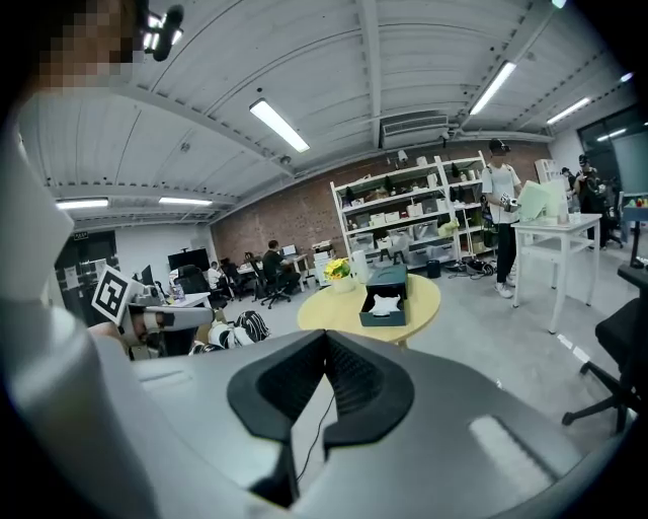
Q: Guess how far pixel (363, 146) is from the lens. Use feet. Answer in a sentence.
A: Looking through the camera, pixel (363, 146) is about 9.9 ft away.
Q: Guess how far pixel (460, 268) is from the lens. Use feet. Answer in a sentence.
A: Looking through the camera, pixel (460, 268) is about 6.6 ft away.
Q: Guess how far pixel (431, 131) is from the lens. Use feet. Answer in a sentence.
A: Looking through the camera, pixel (431, 131) is about 6.9 ft away.
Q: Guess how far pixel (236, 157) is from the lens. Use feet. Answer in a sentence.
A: Looking through the camera, pixel (236, 157) is about 7.8 ft away.
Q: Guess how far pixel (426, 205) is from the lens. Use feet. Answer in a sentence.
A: Looking through the camera, pixel (426, 205) is about 7.7 ft away.
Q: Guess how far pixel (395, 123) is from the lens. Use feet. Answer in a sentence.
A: Looking through the camera, pixel (395, 123) is about 6.7 ft away.
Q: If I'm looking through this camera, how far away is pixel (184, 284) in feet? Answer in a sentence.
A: Pixel (184, 284) sits 8.6 ft from the camera.
